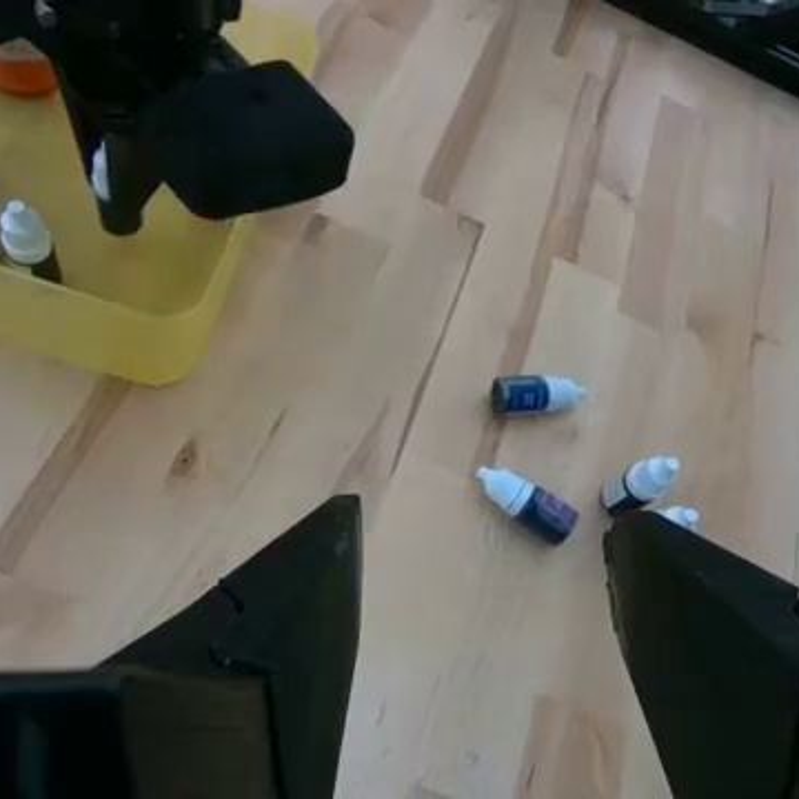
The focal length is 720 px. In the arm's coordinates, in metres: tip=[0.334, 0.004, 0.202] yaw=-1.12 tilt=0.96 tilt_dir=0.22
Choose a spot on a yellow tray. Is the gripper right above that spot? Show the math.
Yellow tray: pixel (123, 322)
Spot straight below the gripper: (297, 733)
Offset right in the picture ≈ -0.085 m
Offset up in the picture ≈ 0.125 m
Picture right, in the arm's axes = (cos(yaw), sin(yaw)) = (cos(-1.12), sin(-1.12)) = (0.436, -0.900)
Picture up, in the arm's axes = (-sin(yaw), cos(yaw)) = (0.900, 0.436)
Move = offset right * picture right + offset up * picture up = -0.085 * (0.436, -0.900) + 0.125 * (0.900, 0.436) = (0.075, 0.131) m
Goal = tip + move = (0.334, 0.004) + (0.075, 0.131) = (0.409, 0.135) m
Length of the move = sqrt(0.075^2 + 0.131^2) = 0.151 m
Lined up (within 0.02 m)? 0.151 >= 0.02, so no
